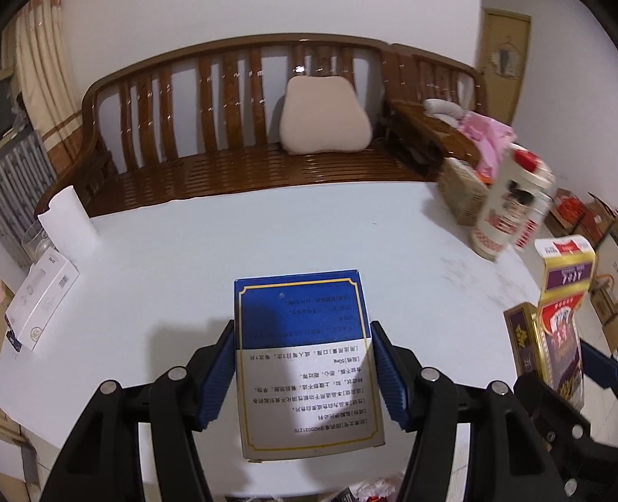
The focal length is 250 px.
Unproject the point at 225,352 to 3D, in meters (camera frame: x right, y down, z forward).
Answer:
(-0.033, 0.040, 0.090)

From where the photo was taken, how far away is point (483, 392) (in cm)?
6.3

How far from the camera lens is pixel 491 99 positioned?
1.39m

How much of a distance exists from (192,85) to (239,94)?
26.8 centimetres

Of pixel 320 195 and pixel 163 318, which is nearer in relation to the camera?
pixel 163 318

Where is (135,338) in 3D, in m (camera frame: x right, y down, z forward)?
(-0.225, 0.111, 0.255)

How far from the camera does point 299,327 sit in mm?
104

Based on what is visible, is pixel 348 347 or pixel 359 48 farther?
pixel 359 48

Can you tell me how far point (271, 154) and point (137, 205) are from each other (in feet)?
2.09

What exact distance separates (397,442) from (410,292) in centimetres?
19.3

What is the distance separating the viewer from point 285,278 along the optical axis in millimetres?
115

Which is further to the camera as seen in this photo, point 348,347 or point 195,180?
point 195,180

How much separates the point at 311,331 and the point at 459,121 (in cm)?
154.0

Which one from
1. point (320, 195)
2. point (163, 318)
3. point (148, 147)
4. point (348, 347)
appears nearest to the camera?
point (348, 347)

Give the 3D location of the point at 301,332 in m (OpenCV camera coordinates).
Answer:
(-0.003, 0.034, 0.103)

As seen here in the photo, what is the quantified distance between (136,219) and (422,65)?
151.9cm

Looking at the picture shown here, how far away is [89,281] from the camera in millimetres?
307

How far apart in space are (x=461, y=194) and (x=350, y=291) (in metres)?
0.41

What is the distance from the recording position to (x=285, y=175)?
3.116 feet

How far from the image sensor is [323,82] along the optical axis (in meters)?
0.98

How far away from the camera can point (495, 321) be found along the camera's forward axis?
27.7 cm

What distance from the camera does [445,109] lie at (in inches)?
41.81

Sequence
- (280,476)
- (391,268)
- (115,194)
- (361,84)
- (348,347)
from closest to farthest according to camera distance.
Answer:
1. (348,347)
2. (280,476)
3. (391,268)
4. (115,194)
5. (361,84)
